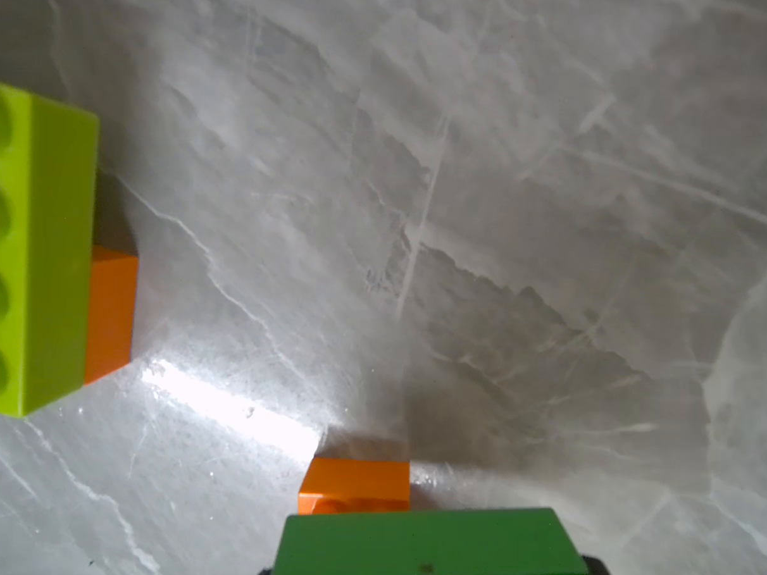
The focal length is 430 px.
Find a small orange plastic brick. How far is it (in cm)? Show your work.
Location: (343, 484)
Endpoints: (301, 486), (409, 486)
Size in pixels = 409 - 301 = 108 px
Physical size: about 3.1 cm
Distance = focal length * physical size / size in pixels = 430 * 3.1 / 108 = 12.3 cm
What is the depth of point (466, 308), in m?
0.124
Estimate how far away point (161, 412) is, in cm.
13.7
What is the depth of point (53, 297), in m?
0.095
